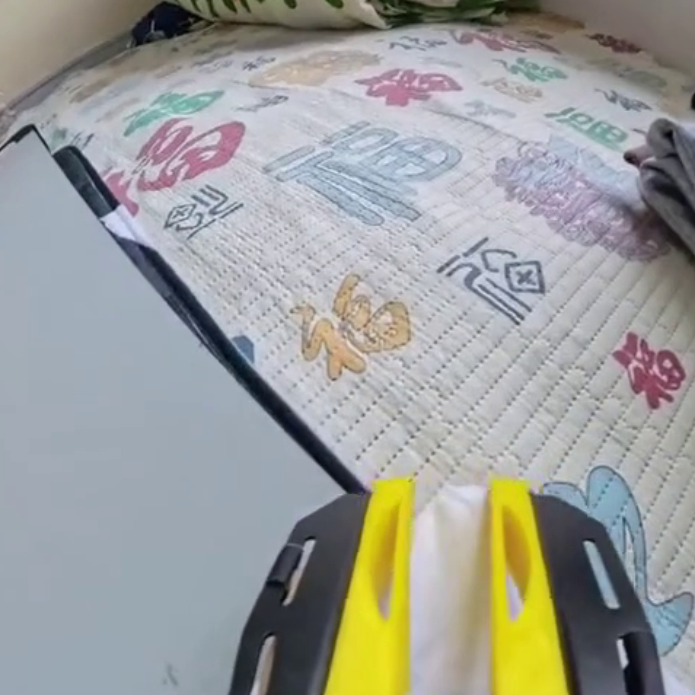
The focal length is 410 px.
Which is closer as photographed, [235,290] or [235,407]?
[235,407]

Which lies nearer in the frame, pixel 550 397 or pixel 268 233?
pixel 550 397

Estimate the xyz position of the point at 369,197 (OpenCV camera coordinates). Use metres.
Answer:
(0.022, -0.204, 0.558)

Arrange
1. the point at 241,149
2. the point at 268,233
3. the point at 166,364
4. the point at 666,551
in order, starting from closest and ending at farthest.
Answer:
the point at 666,551
the point at 166,364
the point at 268,233
the point at 241,149

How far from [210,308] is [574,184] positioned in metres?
0.529

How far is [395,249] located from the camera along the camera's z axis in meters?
0.487

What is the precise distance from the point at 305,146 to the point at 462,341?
0.471 meters

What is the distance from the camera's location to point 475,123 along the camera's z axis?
689 mm

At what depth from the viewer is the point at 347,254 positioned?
491mm

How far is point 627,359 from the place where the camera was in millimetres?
365

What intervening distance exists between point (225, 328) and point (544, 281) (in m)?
0.349

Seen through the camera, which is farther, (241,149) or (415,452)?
(241,149)

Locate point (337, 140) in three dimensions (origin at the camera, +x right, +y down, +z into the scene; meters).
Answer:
(-0.031, -0.349, 0.677)

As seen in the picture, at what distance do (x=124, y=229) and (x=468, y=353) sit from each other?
1.749 ft

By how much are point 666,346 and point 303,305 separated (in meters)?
0.400

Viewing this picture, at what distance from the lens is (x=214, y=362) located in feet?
1.320

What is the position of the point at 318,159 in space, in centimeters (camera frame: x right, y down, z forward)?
(-5.6, -29.6, 64.1)

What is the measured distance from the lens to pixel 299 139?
2.290 ft

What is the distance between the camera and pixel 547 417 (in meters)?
0.340

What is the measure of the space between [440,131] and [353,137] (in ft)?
0.471

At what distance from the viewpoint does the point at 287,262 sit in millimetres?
495

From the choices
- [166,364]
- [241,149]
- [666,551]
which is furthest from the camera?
[241,149]

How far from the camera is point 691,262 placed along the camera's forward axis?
1.452 feet
